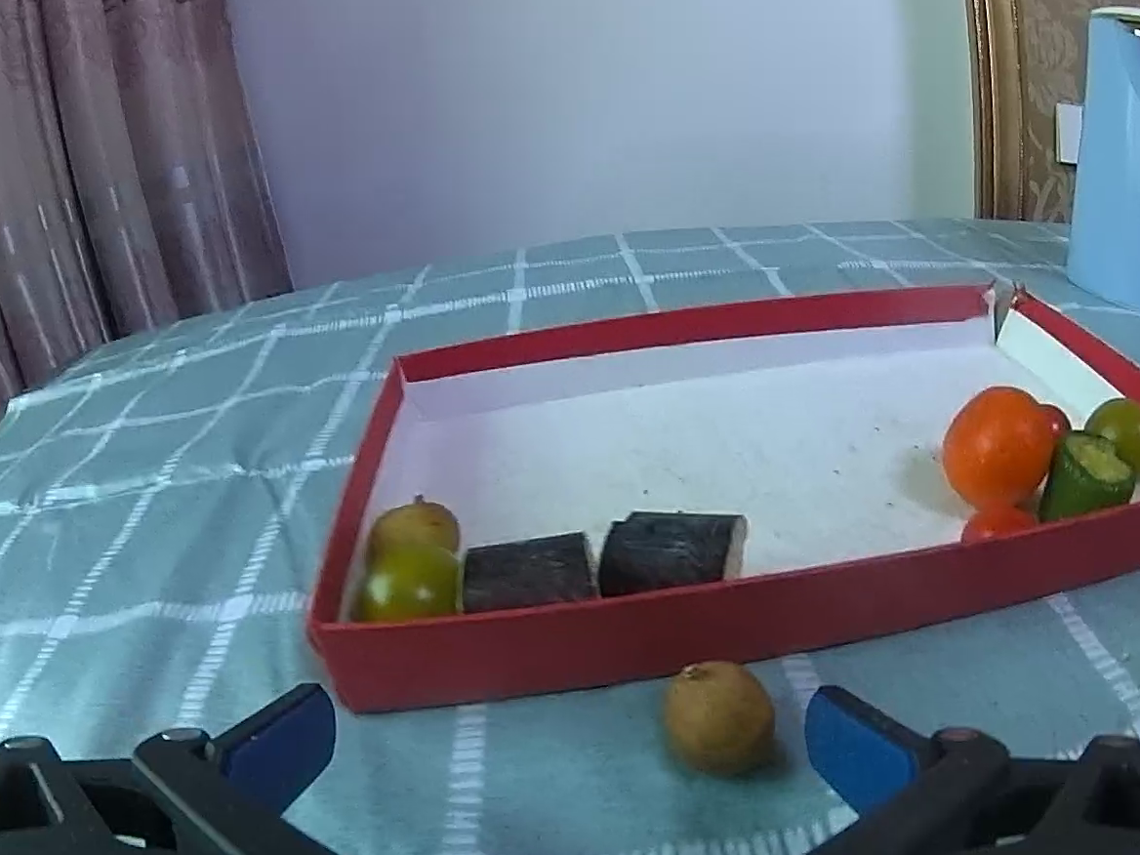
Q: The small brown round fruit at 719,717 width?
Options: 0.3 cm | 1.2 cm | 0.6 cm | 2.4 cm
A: 2.4 cm
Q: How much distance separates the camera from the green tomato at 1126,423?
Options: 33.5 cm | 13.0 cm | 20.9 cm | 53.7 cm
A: 20.9 cm
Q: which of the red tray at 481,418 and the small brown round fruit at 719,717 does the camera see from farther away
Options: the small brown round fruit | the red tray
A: the red tray
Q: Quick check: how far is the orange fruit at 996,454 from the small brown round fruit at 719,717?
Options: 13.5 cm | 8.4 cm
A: 13.5 cm
